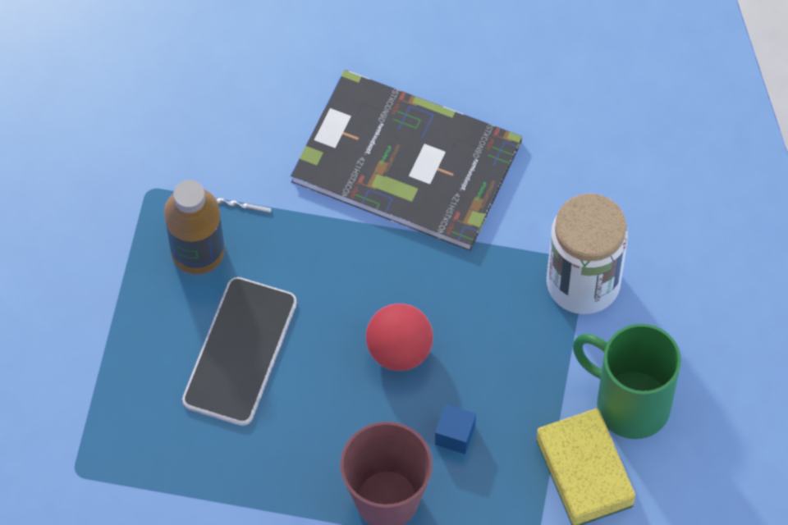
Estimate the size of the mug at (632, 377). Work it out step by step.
Physical size: about 8.9 cm
Edge pixels: (598, 392), (681, 357)
Size in pixels = sqrt((681 - 598)^2 + (392 - 357)^2) = 90 px
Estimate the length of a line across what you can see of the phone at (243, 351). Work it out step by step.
Physical size: about 7.3 cm
Edge pixels: (206, 338), (273, 363)
Size in pixels = sqrt((273 - 206)^2 + (363 - 338)^2) = 72 px
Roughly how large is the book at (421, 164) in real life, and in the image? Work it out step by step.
Physical size: about 20.2 cm
Edge pixels: (317, 124), (497, 194)
Size in pixels = sqrt((497 - 317)^2 + (194 - 124)^2) = 193 px
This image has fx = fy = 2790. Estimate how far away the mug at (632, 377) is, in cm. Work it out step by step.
Distance from the camera = focal length * physical size / size in pixels = 2790 * 8.9 / 90 = 275.9 cm
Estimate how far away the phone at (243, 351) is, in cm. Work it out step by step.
Distance from the camera = focal length * physical size / size in pixels = 2790 * 7.3 / 72 = 282.9 cm
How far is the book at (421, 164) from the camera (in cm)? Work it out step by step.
Distance from the camera = focal length * physical size / size in pixels = 2790 * 20.2 / 193 = 292.0 cm
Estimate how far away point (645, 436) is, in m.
2.748
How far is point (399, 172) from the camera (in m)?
2.865
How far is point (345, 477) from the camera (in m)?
2.634
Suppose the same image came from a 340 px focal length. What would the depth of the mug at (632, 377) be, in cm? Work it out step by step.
Distance from the camera = focal length * physical size / size in pixels = 340 * 8.9 / 90 = 33.6 cm
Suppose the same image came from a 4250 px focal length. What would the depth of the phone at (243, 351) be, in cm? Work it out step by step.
Distance from the camera = focal length * physical size / size in pixels = 4250 * 7.3 / 72 = 430.9 cm
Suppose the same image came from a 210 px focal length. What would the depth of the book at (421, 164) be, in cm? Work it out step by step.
Distance from the camera = focal length * physical size / size in pixels = 210 * 20.2 / 193 = 22.0 cm
